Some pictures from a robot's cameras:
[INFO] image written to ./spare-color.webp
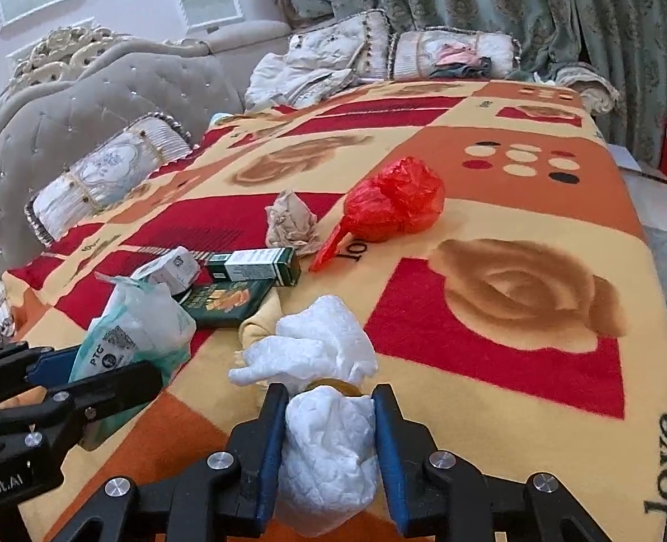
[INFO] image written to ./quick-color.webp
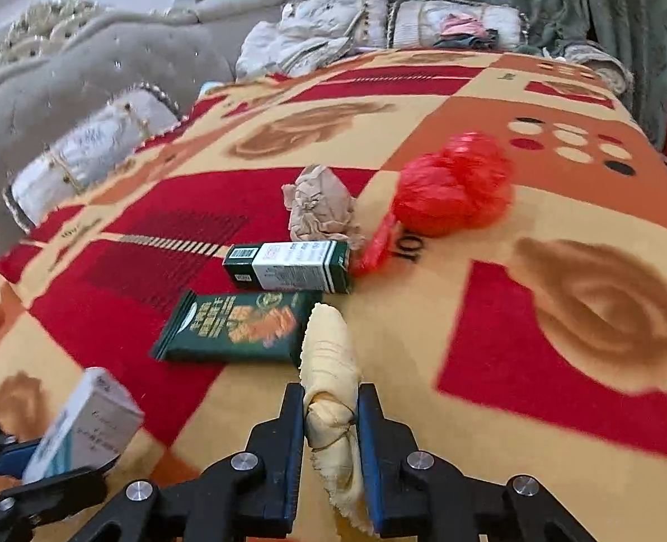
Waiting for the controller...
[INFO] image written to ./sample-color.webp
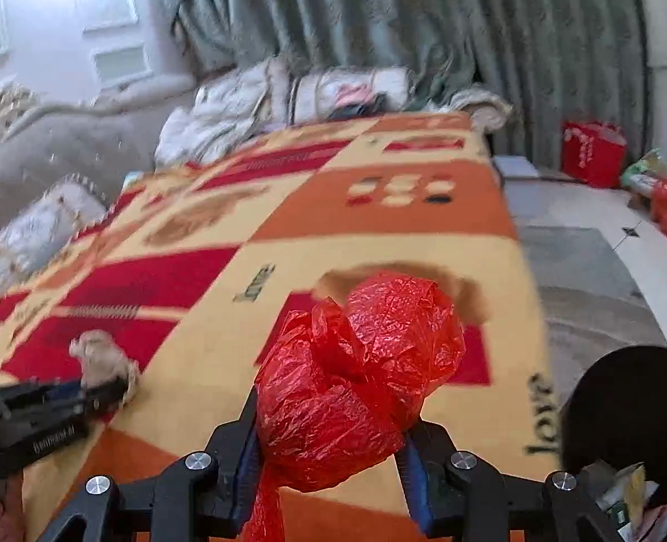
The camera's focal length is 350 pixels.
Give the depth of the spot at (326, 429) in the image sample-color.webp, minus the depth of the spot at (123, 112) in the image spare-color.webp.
-100.4cm
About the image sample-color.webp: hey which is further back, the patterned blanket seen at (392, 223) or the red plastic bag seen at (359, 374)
the patterned blanket
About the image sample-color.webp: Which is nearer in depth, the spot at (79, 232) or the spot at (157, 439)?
the spot at (157, 439)
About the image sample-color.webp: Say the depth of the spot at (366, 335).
9.4cm
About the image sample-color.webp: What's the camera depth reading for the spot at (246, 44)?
180.8cm
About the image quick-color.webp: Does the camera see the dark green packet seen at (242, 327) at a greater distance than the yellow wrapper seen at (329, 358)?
yes
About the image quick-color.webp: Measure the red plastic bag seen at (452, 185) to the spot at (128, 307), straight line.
24.1cm
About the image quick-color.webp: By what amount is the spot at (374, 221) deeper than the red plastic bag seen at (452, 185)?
5.5cm
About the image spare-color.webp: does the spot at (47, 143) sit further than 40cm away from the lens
yes
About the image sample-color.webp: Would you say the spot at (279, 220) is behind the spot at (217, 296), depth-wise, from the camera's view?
yes
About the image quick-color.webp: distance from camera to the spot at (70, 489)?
8.8cm
